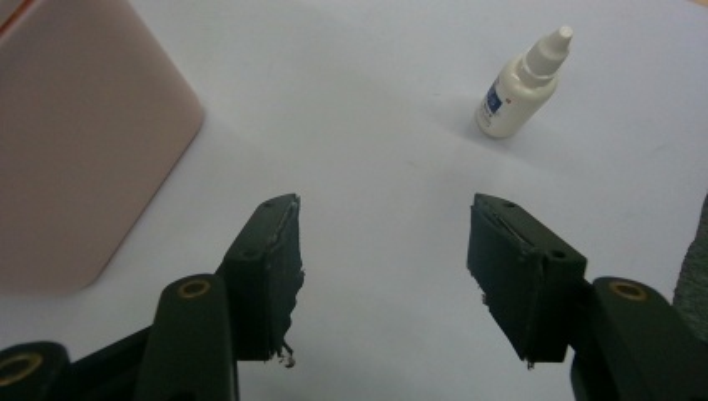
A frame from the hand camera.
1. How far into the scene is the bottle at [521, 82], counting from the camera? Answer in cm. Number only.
19.5
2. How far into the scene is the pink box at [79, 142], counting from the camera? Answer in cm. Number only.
16.4
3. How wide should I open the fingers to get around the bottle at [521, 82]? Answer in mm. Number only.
29
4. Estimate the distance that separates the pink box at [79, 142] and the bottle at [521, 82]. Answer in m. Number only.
0.221
